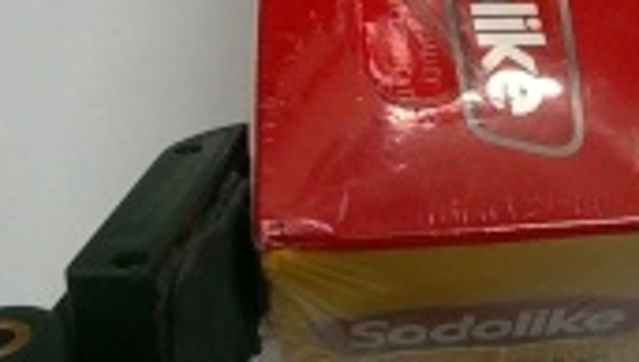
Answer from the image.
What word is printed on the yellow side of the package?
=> Sodolike
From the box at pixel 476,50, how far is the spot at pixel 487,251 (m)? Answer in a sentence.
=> In the real scene, the box at pixel 476,50 and the spot at pixel 487,251 are separated by 0.022 meters, point to point.
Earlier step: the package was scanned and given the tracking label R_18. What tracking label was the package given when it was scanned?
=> R_18
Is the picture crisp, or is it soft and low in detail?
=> The picture is soft and low in detail, with slightly blurred edges.
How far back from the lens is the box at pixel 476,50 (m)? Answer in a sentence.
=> From the look of it, the box at pixel 476,50 is 0.083 meters from the camera.
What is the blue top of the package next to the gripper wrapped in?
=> The top of the package is red, not blue, and it is wrapped in clear plastic.
